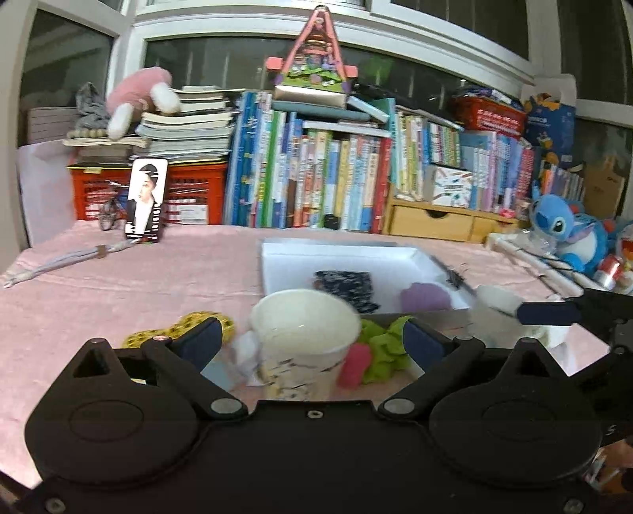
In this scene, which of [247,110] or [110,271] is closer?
[110,271]

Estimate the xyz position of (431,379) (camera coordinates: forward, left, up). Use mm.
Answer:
(69, -31, -35)

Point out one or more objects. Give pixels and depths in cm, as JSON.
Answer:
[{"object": "cup", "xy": [305, 336], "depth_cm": 22.3}]

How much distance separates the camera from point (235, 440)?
49 mm

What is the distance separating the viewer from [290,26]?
25.55 inches

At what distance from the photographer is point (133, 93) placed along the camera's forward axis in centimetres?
46.6

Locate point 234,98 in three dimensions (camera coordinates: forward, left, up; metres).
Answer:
(0.550, 0.170, 0.318)

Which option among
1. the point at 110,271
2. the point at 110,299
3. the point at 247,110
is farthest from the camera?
the point at 247,110

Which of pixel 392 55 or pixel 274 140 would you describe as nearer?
pixel 274 140

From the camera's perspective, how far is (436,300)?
0.359m

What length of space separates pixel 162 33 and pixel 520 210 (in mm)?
1181

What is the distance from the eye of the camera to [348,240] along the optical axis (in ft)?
2.101

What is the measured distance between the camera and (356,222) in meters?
0.723

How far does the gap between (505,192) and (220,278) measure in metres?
0.814

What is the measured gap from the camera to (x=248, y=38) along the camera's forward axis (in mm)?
687

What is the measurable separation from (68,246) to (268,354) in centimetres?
50.5

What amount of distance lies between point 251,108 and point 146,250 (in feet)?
1.136

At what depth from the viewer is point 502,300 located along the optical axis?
0.276 meters
